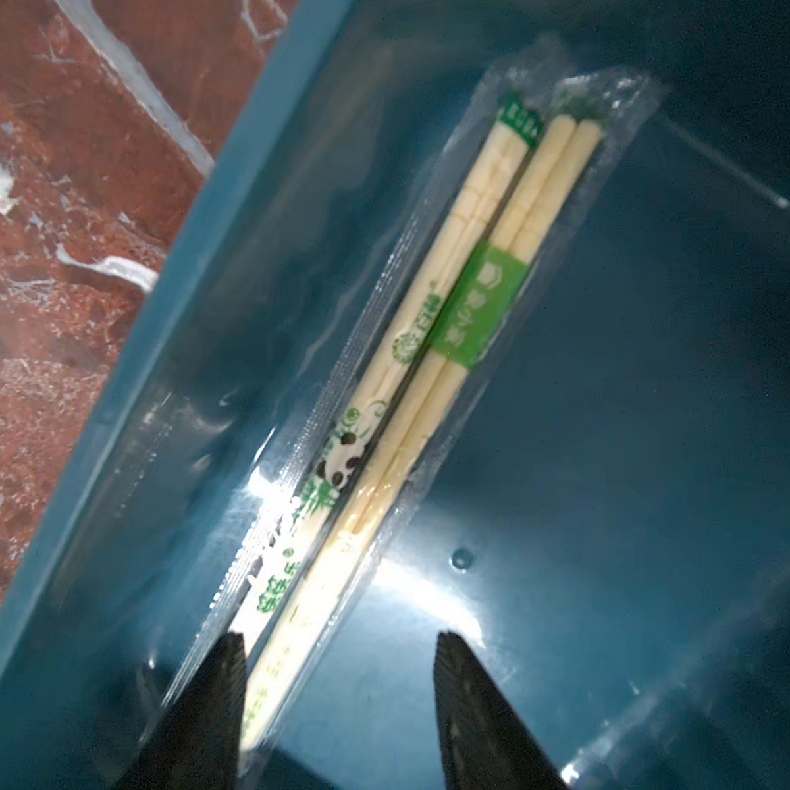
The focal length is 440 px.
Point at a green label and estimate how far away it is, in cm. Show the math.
Location: (493, 275)
Opposite edges: (452, 292), (502, 319)
Size in pixels = √((502 − 452)² + (319 − 292)²) = 57 px
True size ≈ 1.4 cm
Distance from the camera = focal length × true size ÷ size in pixels = 440 × 1.4 ÷ 57 = 10.8 cm
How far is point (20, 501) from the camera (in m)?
0.148
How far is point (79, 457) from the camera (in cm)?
6.6
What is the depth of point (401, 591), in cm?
13.0
